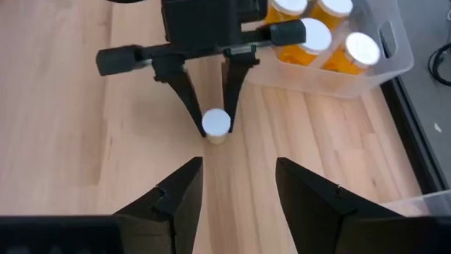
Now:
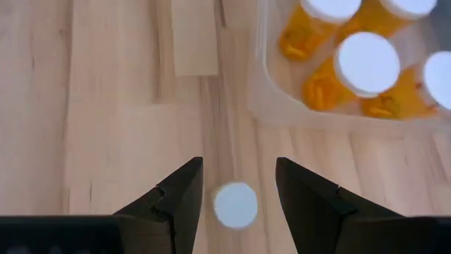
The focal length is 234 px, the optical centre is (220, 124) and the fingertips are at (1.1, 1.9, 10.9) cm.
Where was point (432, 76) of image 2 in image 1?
[350, 44]
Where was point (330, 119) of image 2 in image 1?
[294, 71]
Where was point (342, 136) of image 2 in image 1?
[299, 94]
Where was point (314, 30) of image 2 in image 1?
[281, 19]
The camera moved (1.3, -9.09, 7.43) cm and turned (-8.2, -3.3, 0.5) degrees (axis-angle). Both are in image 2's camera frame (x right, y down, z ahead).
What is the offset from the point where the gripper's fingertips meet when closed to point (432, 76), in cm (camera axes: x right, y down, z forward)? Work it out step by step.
Match in image 1: (350, 44)
Lens distortion: small
With the camera's turn undone = (350, 44) rotated by (8.2, 3.3, -0.5) degrees = (377, -1)
Disparity in y = -1 - 76 = -77 px
Pixels from centre = -1 - 124 = -125 px
Depth = (focal length * move down - pixels from centre * move ahead) / disparity = (234 * (-9.09) - (-125) * 7.43) / (-77) = (-2127.06 - (-928.75)) / (-77) = -1198.31 / (-77) = 15.6 cm
Right of the camera: about 14.3 cm
Down from the camera: about -3.3 cm
Offset = (right, down, depth) - fingertips = (14.3, -3.3, 15.6) - (1.1, 1.9, 10.9) = (13.2, -5.2, 4.7) cm
Between the fingers? no
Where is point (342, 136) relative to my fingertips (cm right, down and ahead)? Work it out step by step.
Match in image 1: (299, 94)
Lens distortion: small
With the camera's turn undone = (299, 94) rotated by (8.2, 3.3, -0.5) degrees = (317, 57)
Disparity in y = 57 - 136 = -79 px
Pixels from centre = 57 - 124 = -67 px
Depth = (focal length * move down - pixels from centre * move ahead) / disparity = (234 * (-9.09) - (-67) * 7.43) / (-79) = (-2127.06 - (-497.81)) / (-79) = -1629.25 / (-79) = 20.6 cm
Right of the camera = (x - centre x) * depth / focal length = (342 - 220) * 20.6 / 234 = 10.7 cm
Down from the camera = (y - centre y) * depth / focal length = (136 - 124) * 20.6 / 234 = 1.1 cm
Offset = (right, down, depth) - fingertips = (10.7, 1.1, 20.6) - (1.1, 1.9, 10.9) = (9.6, -0.8, 9.7) cm
Between the fingers? no
